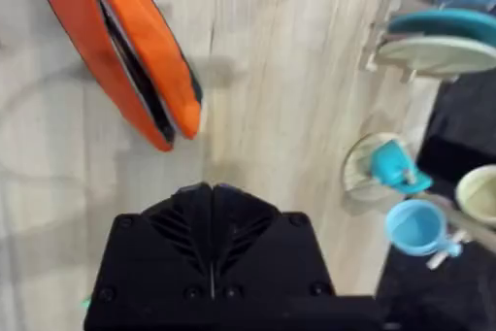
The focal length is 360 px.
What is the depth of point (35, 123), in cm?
37.5
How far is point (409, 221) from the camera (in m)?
0.391
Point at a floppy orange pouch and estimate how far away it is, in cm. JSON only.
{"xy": [119, 33], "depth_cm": 27.4}
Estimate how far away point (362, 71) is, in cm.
44.0
